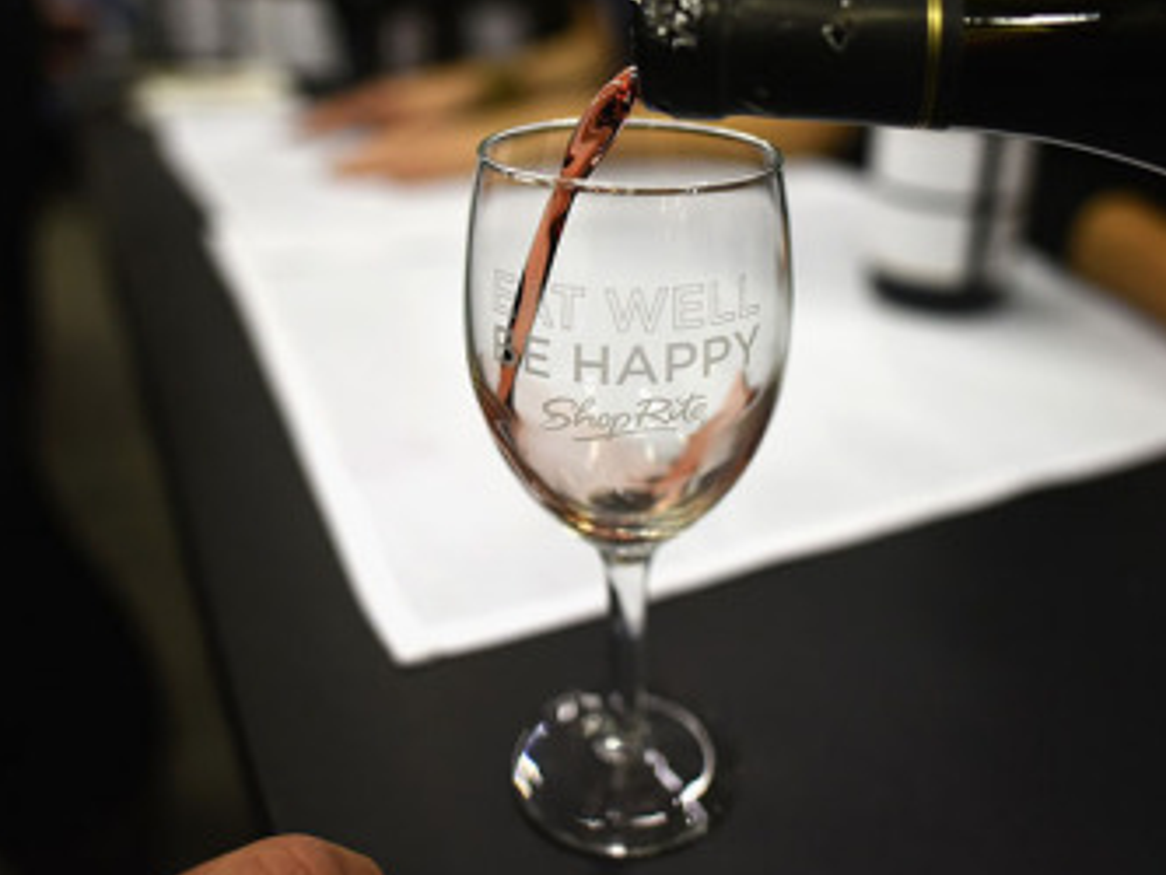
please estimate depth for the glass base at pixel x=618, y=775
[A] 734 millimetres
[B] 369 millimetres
B
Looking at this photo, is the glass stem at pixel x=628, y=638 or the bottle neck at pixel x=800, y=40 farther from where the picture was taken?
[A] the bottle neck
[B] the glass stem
B
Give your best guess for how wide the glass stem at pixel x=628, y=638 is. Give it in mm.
8 millimetres.
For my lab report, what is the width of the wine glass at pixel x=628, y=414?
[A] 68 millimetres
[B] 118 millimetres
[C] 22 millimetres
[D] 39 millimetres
A
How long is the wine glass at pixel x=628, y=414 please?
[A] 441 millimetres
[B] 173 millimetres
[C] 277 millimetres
B
